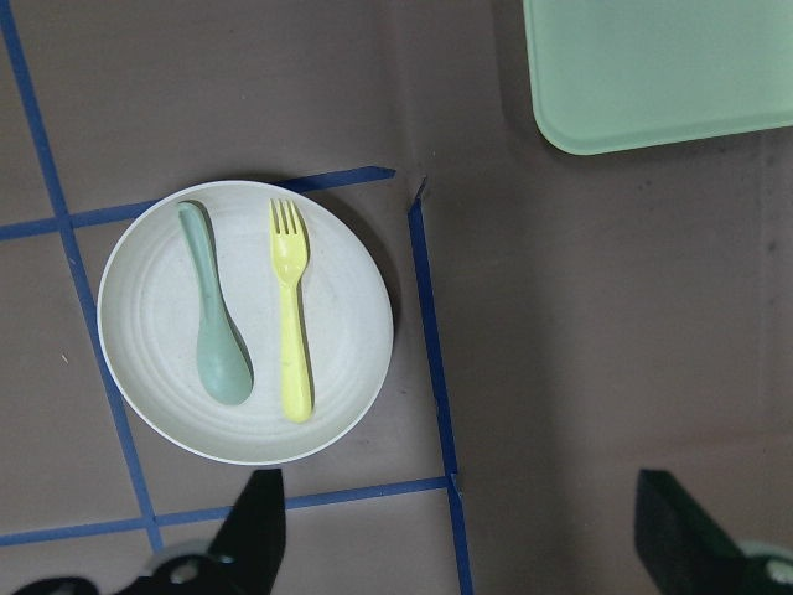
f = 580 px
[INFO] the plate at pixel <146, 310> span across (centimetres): 20.1
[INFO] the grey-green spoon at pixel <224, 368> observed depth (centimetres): 41.7
